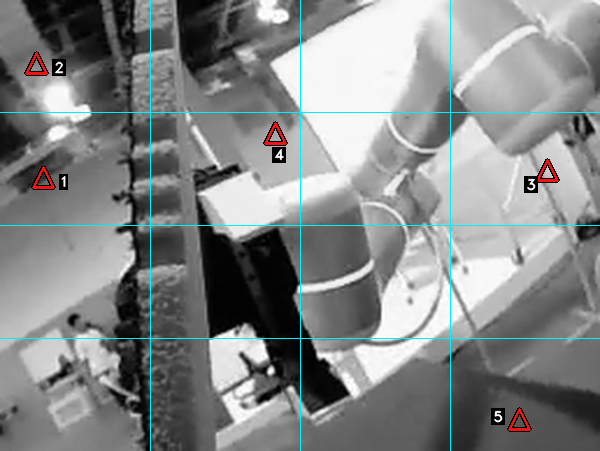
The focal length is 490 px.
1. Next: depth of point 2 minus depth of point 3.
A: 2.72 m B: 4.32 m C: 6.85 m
A
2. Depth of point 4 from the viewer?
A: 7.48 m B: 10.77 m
A
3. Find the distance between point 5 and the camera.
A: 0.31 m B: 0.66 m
B
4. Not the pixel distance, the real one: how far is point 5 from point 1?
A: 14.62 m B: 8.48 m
B
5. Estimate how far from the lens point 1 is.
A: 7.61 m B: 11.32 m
A
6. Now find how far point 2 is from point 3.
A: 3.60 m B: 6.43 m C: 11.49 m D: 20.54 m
B
